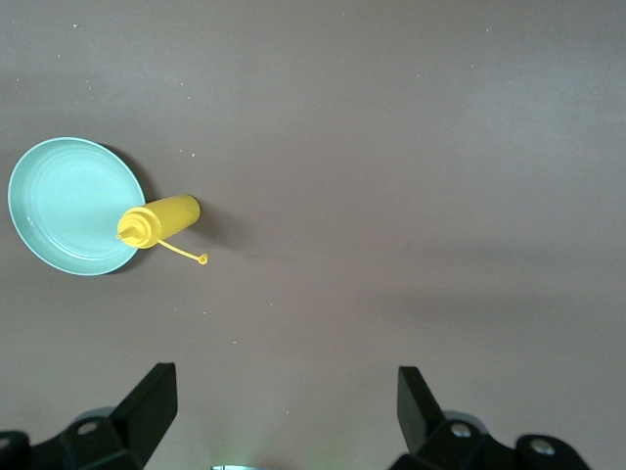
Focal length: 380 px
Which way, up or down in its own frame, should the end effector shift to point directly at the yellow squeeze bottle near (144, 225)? Go up.
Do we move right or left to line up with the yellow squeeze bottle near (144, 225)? Pretty sure it's left.
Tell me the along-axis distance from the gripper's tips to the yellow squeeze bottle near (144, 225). Close to 255 millimetres.
